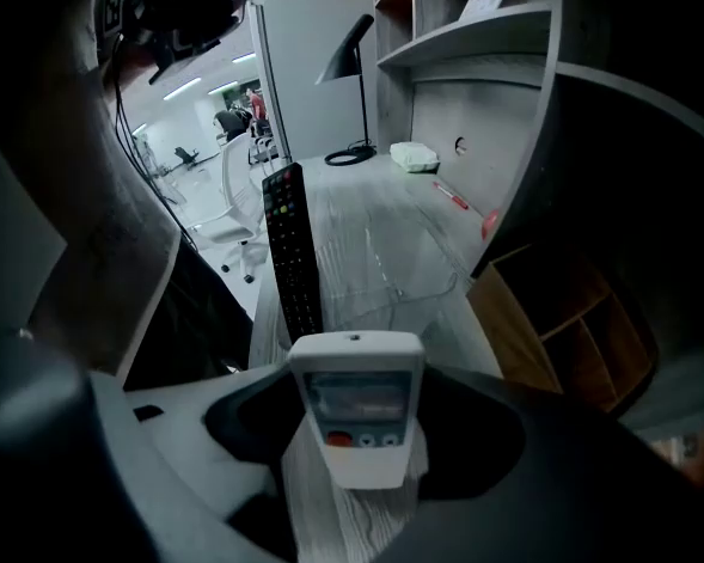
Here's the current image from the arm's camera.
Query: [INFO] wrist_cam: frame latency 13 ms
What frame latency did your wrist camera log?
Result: 13 ms
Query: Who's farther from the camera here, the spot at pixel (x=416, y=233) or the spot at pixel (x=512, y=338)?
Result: the spot at pixel (x=416, y=233)
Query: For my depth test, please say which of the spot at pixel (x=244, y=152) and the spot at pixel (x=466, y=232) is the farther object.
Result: The spot at pixel (x=244, y=152) lies farther out.
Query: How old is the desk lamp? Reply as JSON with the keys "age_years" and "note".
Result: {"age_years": null, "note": "The lamp's age can't be told from the photo."}
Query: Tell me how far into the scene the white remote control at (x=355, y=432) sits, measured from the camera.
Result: Roughly 8.4 centimetres.
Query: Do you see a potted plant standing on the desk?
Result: No, there's no potted plant on the desk.
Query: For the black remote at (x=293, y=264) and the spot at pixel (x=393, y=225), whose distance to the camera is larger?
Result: It would be the spot at pixel (x=393, y=225).
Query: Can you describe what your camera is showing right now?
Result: A white remote with a small screen is at the gripper, over a wood-grain desk with a black remote, a clear container, a desk lamp and a wooden organizer, with an office-like room in the background.
